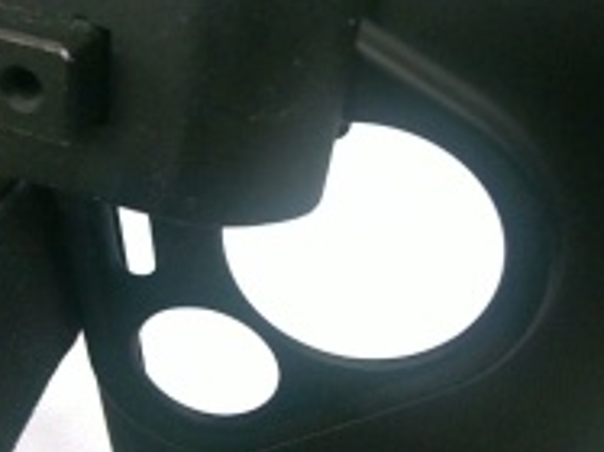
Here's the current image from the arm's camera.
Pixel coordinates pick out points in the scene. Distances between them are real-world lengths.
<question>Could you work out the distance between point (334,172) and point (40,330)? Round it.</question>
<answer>The actual distance between point (334,172) and point (40,330) is close to 8 inches.</answer>
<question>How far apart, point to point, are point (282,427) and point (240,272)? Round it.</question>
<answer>The segment joining point (282,427) and point (240,272) has a length of 7 inches.</answer>
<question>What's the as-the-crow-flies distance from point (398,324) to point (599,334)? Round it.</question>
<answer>The straight-line distance between point (398,324) and point (599,334) is 6 inches.</answer>
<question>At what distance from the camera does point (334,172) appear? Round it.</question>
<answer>In camera coordinates, point (334,172) has a depth of 11 inches.</answer>
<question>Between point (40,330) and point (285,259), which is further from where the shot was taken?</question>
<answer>Depth comparison of point (285,259) and point (40,330): the farther is point (285,259).</answer>
